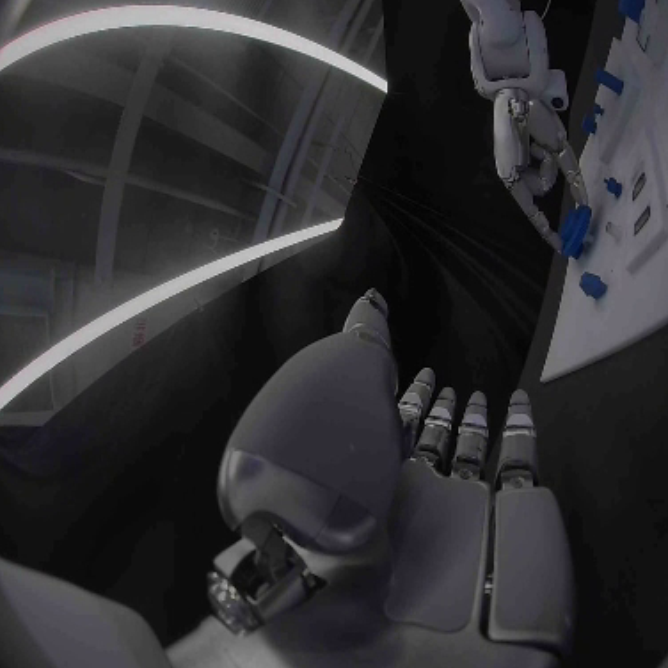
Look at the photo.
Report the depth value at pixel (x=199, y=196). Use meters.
1.965 meters
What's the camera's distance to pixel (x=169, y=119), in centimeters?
138.2 centimeters
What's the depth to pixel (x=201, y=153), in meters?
1.744 meters
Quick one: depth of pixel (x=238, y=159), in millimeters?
2028 millimeters
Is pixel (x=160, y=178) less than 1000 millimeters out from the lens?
no
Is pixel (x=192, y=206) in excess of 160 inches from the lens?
no
